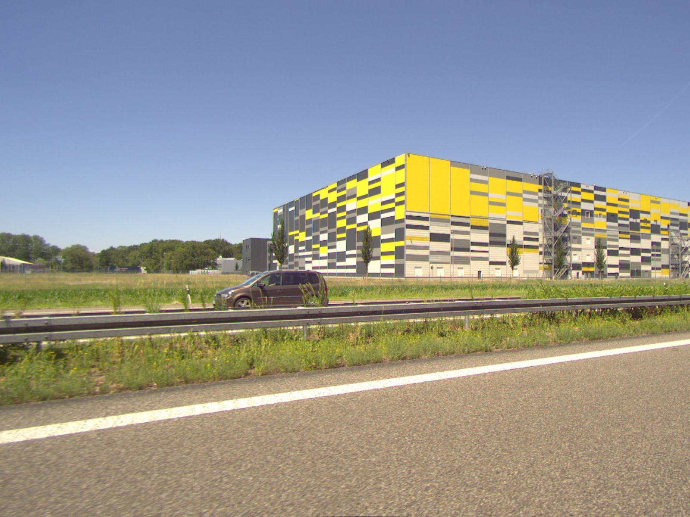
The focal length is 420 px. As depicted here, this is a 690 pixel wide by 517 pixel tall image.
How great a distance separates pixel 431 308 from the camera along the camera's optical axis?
29.4ft

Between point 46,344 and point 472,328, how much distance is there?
7.46m

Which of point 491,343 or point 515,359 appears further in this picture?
point 491,343

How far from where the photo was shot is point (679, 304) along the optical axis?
13.1 m

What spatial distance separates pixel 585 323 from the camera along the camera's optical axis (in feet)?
30.2

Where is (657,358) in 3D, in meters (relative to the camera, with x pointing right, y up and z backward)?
(5.18, -1.60, -6.79)

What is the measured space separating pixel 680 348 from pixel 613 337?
49.6 inches

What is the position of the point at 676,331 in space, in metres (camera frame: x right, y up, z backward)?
(7.83, -1.64, -9.64)

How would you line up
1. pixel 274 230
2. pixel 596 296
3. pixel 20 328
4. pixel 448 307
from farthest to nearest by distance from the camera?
pixel 274 230, pixel 596 296, pixel 448 307, pixel 20 328

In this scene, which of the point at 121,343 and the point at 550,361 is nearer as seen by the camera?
the point at 550,361

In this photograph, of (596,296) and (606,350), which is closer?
(606,350)

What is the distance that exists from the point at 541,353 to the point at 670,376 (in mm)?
1785

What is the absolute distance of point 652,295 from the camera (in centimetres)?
1297

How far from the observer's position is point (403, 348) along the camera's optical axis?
22.5 ft

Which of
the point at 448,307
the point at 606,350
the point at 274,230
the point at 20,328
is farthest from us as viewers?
the point at 274,230

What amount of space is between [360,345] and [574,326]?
5486mm

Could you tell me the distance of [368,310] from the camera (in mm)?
8294

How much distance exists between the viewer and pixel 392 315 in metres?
8.48

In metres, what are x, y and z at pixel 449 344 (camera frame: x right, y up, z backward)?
(1.84, -1.45, -7.39)

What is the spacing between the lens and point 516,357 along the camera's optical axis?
22.1 ft

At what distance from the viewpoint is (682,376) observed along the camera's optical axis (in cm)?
568

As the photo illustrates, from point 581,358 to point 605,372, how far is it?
3.04 feet

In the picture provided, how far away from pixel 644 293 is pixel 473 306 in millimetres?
6946
